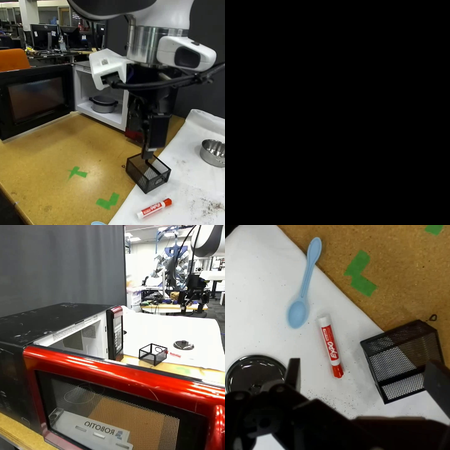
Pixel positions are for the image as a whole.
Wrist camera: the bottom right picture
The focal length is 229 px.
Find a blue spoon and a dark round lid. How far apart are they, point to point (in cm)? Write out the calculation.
Blue spoon: pixel (297, 314), depth ~ 38.5 cm
Dark round lid: pixel (254, 372), depth ~ 41.8 cm
Gap in the image plane ~ 13.1 cm
Depth gap = 41.8 - 38.5 = 3.3 cm
Distance = sqrt(gap in the image plane**2 + depth gap**2) = sqrt(13.1**2 + 3.3**2) = 13.5 cm
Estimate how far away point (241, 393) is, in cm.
10.7
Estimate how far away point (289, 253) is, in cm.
35.3
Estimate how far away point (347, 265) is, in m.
0.369
